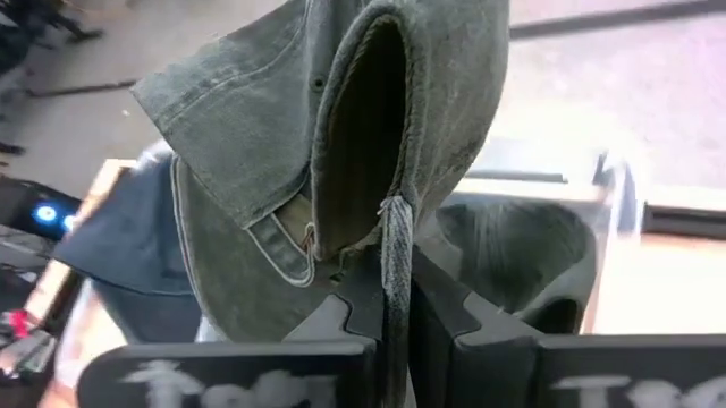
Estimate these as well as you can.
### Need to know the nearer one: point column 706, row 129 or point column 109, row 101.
point column 706, row 129

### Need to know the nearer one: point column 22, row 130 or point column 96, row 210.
point column 96, row 210

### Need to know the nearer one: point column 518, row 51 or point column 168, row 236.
point column 168, row 236

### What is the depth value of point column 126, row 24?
approx. 349 centimetres

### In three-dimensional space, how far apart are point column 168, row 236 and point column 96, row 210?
approx. 7 centimetres

